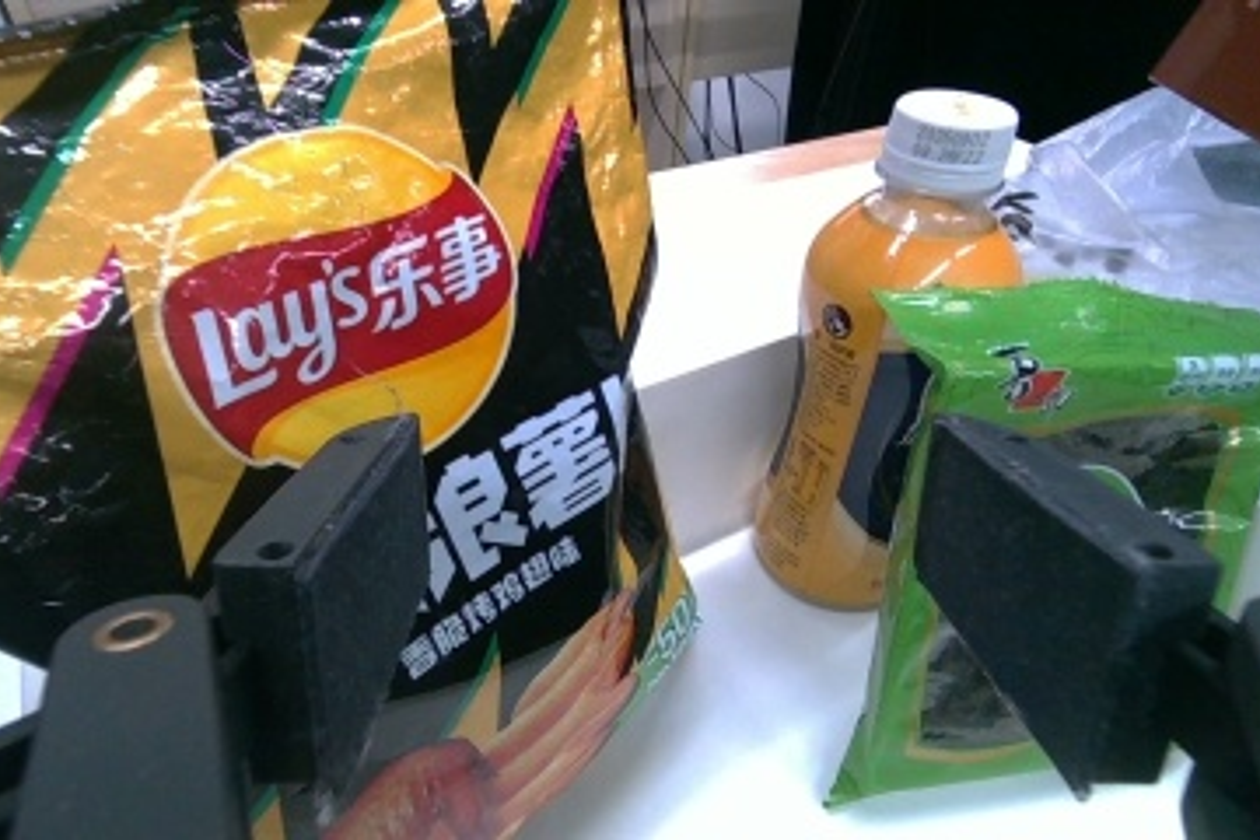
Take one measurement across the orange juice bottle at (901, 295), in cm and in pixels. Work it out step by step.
True size ≈ 16.3 cm
Edge pixels: (777, 575), (989, 99)
Size in the image = √((989 - 777)² + (575 - 99)²) = 521 px
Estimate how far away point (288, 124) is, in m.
0.12
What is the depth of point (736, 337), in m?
0.41
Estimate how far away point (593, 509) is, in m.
0.16
